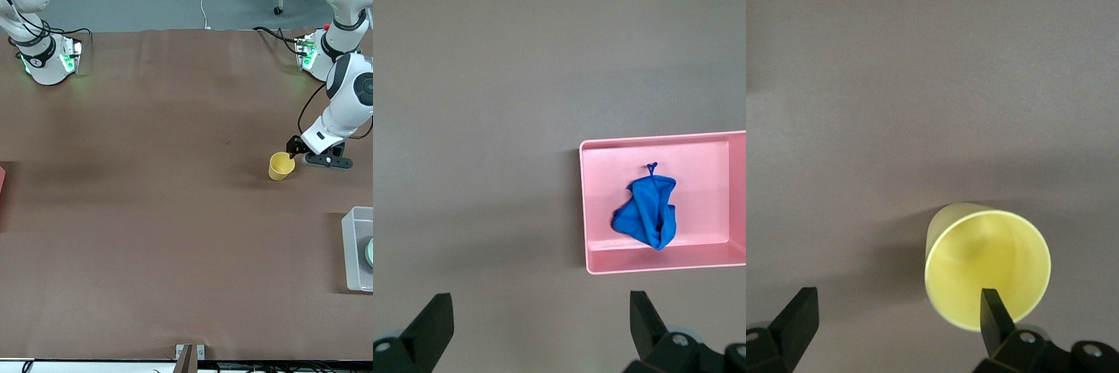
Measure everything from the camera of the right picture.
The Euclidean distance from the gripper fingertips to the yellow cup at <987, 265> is 11 cm.
